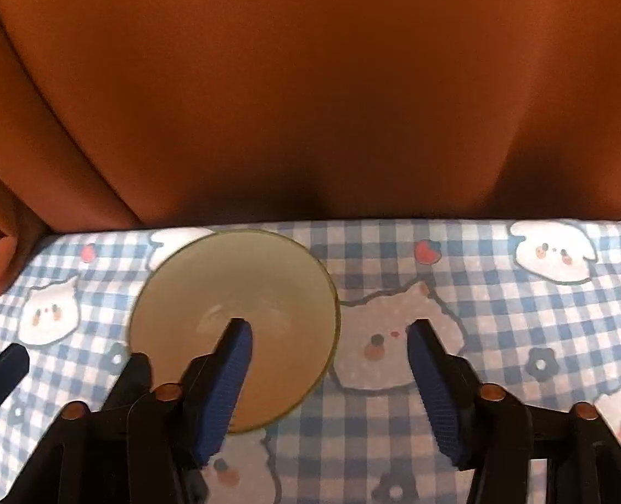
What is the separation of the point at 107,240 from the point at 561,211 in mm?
473

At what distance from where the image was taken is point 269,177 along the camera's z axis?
0.265 metres

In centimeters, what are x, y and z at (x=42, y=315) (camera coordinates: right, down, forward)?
(-28.2, 6.8, 26.7)

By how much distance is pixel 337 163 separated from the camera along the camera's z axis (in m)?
0.251

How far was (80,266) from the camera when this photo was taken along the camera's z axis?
300 millimetres

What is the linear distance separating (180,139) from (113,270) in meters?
0.154

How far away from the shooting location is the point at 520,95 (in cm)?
17.9

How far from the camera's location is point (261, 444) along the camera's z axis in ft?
0.645

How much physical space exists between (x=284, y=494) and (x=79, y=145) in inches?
11.96

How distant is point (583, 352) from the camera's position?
199 mm

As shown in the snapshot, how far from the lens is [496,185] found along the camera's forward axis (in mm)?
258

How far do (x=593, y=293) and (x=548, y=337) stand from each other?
0.254 ft

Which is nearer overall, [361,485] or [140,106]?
[361,485]

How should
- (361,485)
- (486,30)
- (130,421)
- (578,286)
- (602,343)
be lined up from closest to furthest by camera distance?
(130,421) < (486,30) < (361,485) < (602,343) < (578,286)

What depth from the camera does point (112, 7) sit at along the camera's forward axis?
134 mm

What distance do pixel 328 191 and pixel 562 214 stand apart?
0.796 ft

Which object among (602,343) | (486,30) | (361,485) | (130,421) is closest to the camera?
(130,421)

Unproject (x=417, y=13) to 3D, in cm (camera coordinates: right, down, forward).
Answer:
(5.7, -13.1, 14.5)

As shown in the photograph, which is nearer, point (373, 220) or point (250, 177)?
point (250, 177)

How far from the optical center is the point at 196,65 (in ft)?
0.582

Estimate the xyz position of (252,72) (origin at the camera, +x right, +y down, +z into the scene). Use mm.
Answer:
(-37, -110, 184)

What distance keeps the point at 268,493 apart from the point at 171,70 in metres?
0.276

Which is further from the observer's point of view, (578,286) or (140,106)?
(578,286)
